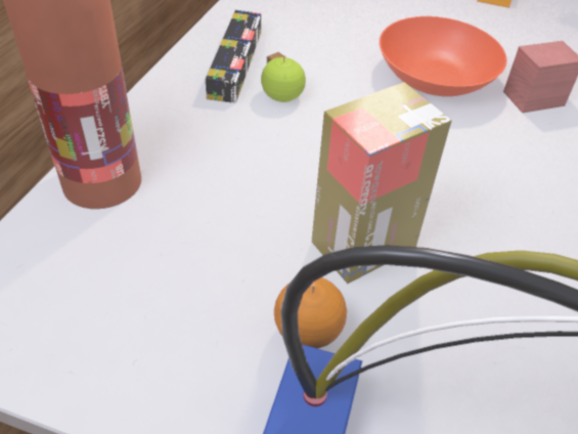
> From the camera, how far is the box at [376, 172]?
Approx. 541 millimeters.
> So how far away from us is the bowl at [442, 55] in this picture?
Approx. 946 millimeters.
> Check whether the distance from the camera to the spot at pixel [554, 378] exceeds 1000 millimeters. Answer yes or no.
No.
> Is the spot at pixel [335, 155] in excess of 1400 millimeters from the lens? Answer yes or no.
No.
